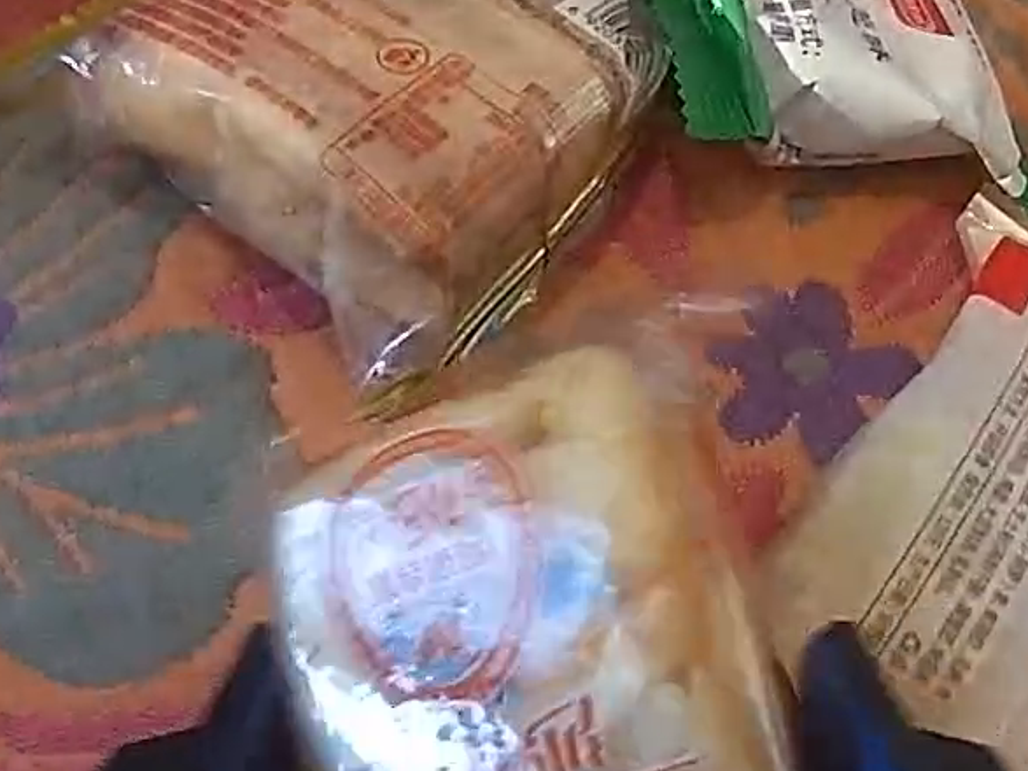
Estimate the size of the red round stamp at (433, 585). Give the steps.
Physical span ~ 2.7 cm
Edge pixels: (433, 428), (433, 696)
Span in the image = 696 - 428 = 268 px
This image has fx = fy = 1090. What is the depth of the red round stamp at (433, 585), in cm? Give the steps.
Distance from the camera = focal length * physical span / span in the image = 1090 * 2.7 / 268 = 11.0 cm
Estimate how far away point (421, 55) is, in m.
0.131
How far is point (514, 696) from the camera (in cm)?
9.7
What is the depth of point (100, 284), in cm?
14.6
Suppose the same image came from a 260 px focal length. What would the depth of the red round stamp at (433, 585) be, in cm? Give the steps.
Distance from the camera = focal length * physical span / span in the image = 260 * 2.7 / 268 = 2.6 cm
